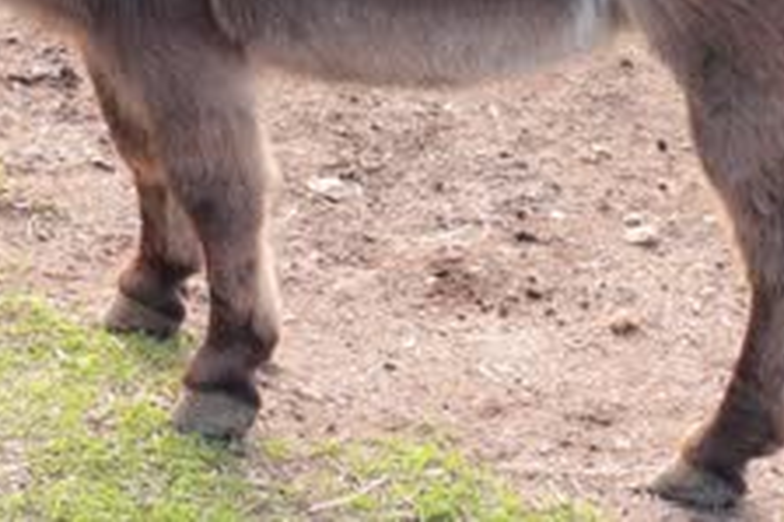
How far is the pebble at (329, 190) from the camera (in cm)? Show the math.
Opposite edges: (306, 181), (358, 195)
True size ≈ 12.8 cm
Apparent size = √((358 - 306)² + (195 - 181)²) = 54 px
Focal length ≈ 4400 px
Depth = focal length · true size / apparent size = 4400 · 12.8 / 54 = 1043.0 cm
